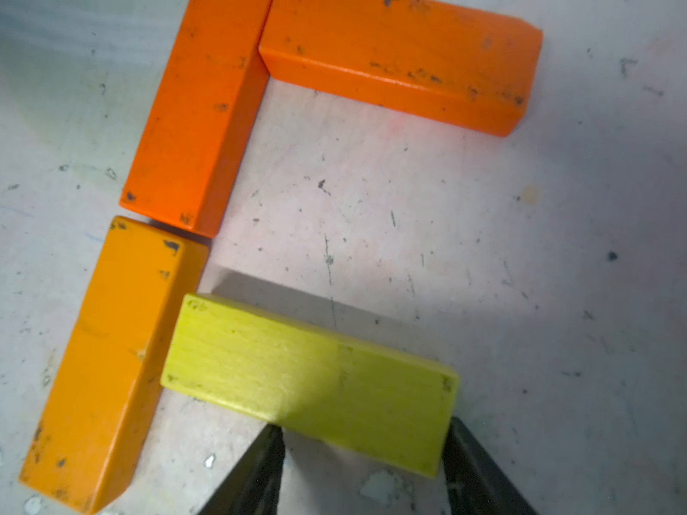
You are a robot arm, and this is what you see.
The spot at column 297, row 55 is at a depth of 9.9 cm.
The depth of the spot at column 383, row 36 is 9.6 cm.
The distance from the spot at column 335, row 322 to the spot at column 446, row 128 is 7.5 cm.
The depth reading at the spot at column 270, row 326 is 8.7 cm.
